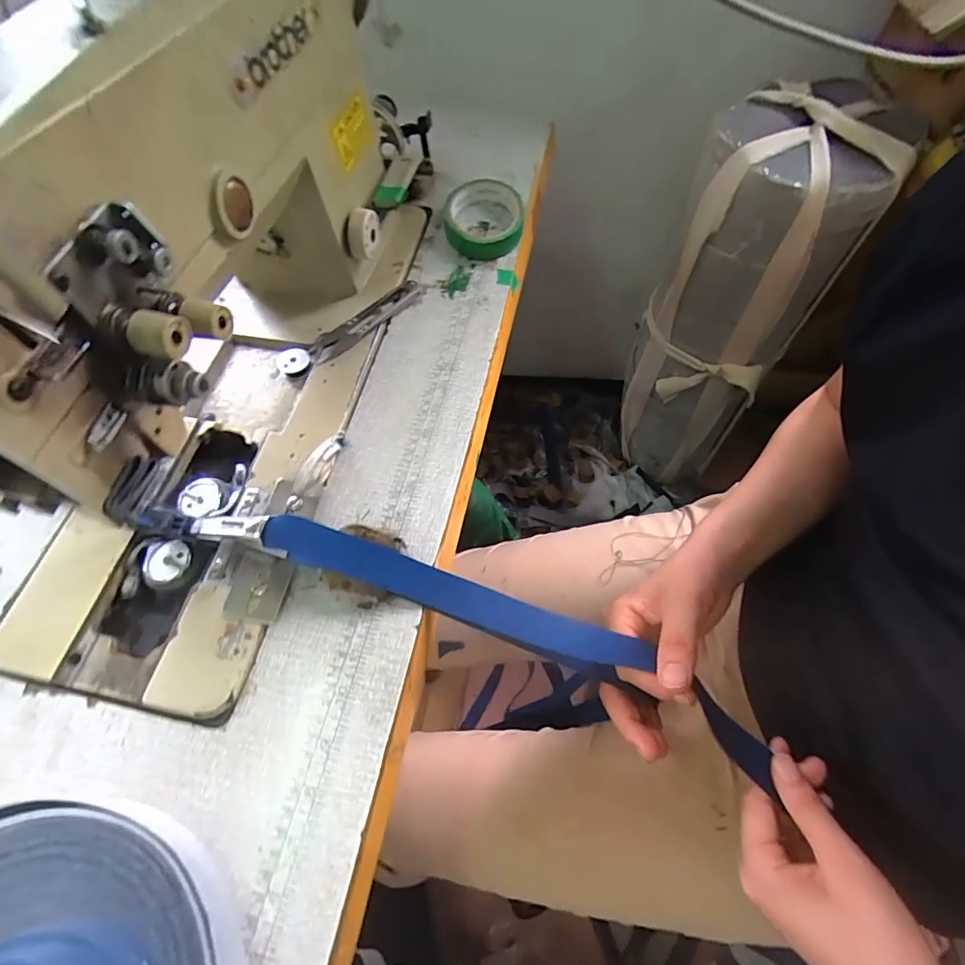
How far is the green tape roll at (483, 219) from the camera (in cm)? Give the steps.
Endpoints: (483, 178), (483, 261)
True span ≈ 8.5 cm
Span in the image = 261 − 178 = 83 px
Focal length ≈ 510 px
Depth = focal length × true span ÷ span in the image = 510 × 8.5 ÷ 83 = 52.2 cm
